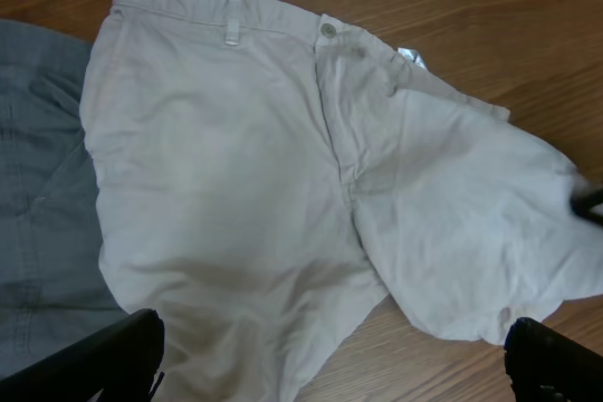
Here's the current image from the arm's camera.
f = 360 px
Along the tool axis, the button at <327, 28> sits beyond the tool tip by 373 millimeters.
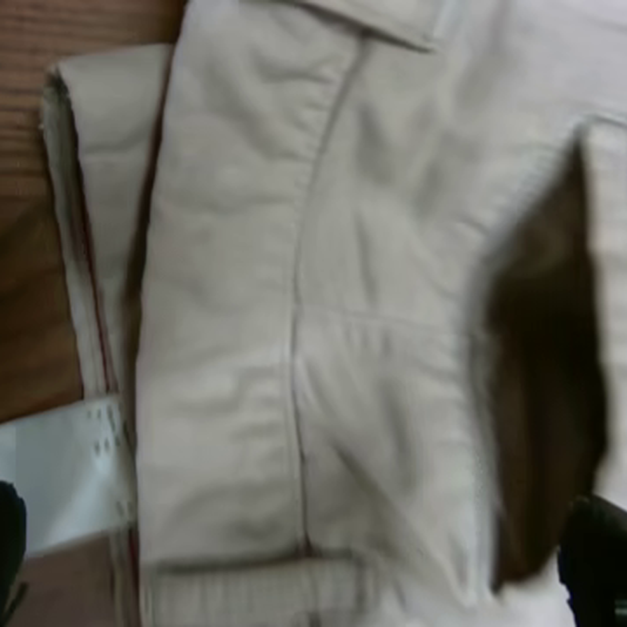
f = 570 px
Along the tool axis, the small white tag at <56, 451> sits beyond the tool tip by 51 millimeters.
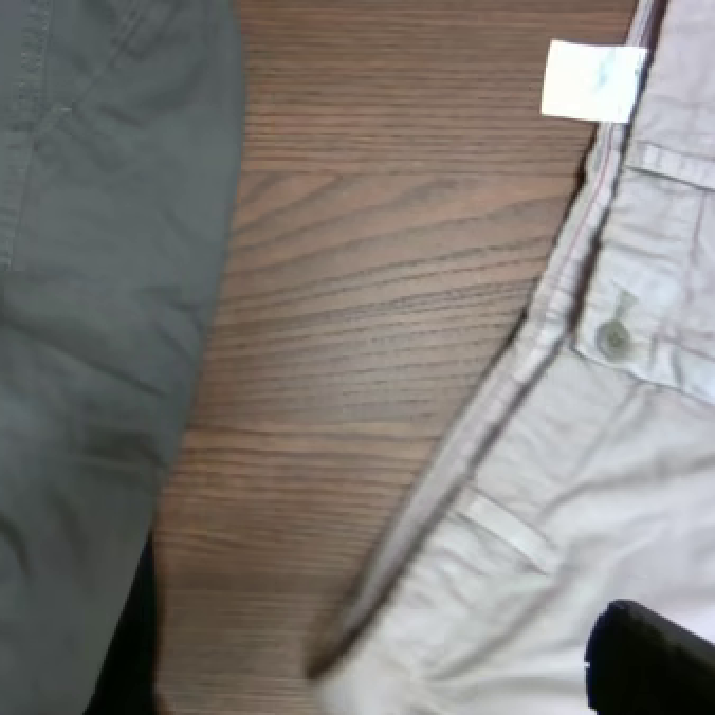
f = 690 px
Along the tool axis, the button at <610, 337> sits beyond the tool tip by 236 millimeters.
